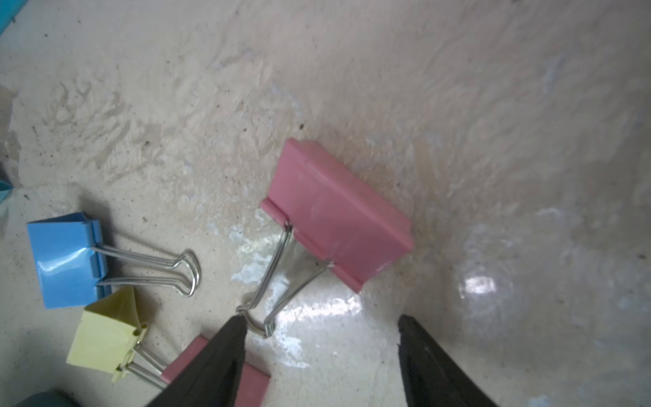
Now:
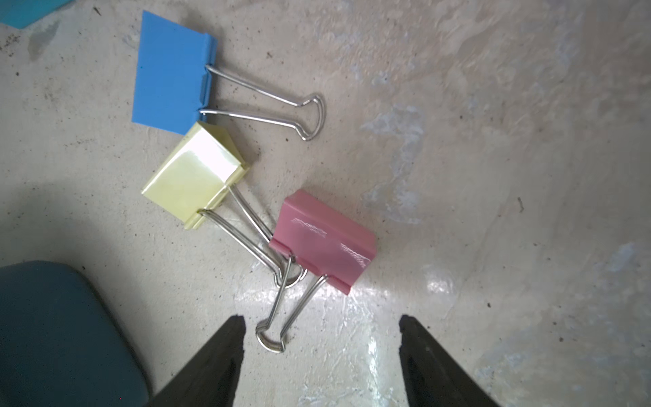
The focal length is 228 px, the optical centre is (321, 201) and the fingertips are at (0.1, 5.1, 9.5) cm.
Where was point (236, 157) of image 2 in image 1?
[131, 323]
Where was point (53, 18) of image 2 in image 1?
[4, 205]
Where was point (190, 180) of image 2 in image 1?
[100, 348]
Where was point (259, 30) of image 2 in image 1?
[132, 199]
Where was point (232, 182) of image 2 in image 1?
[133, 345]
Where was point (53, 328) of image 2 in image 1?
out of view
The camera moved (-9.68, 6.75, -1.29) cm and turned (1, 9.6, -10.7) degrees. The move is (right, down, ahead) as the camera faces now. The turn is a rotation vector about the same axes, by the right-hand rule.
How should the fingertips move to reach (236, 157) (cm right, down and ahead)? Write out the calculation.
Match in image 1: (131, 323)
Lens distortion: small
With the camera's turn undone = (131, 323) rotated by (-1, -9.6, 10.7) degrees = (27, 303)
Disparity in x = 27 - 236 = -209 px
Pixels from centre = 27 - 321 = -294 px
Depth = (focal length × move right - pixels from centre × move ahead) / disparity = (228 × (-9.68) - (-294) × (-1.29)) / (-209) = (-2207.04 - 379.26) / (-209) = -2586.3 / (-209) = 12.4 cm
Right of the camera ≈ -4.6 cm
Down from the camera ≈ -2.2 cm
From the fingertips = (right, down, depth) - fingertips = (-4.6, -2.2, 12.4) - (0.1, 5.1, 9.5) = (-4.7, -7.3, 2.9) cm
Would closing now pinch that exact spot? no
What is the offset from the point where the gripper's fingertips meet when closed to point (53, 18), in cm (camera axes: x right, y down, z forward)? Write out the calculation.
Match in image 1: (4, 205)
Lens distortion: small
With the camera's turn undone = (4, 205) rotated by (-1, -9.6, 10.7) degrees = (-136, 129)
Disparity in x = -136 - 53 = -189 px
Pixels from centre = -136 - 321 = -457 px
Depth = (focal length × move right - pixels from centre × move ahead) / disparity = (228 × (-9.68) - (-457) × (-1.29)) / (-189) = (-2207.04 - 589.53) / (-189) = -2796.57 / (-189) = 14.8 cm
Right of the camera ≈ -17.5 cm
Down from the camera ≈ -11.1 cm
From the fingertips = (right, down, depth) - fingertips = (-17.5, -11.1, 14.8) - (0.1, 5.1, 9.5) = (-17.6, -16.2, 5.3) cm
Would closing now pinch that exact spot? no
